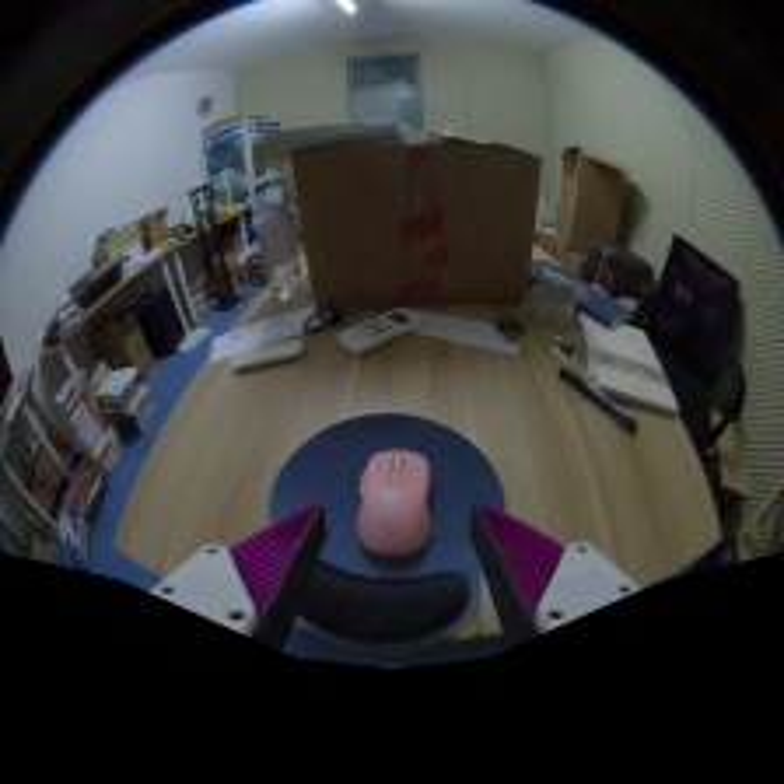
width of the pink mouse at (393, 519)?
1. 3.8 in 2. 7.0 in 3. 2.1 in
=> 3
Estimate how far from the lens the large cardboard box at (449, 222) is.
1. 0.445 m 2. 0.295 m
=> 1
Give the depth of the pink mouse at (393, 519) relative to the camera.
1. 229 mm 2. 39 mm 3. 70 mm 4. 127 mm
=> 1
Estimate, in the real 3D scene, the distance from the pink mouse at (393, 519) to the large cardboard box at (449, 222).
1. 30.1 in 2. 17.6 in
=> 2
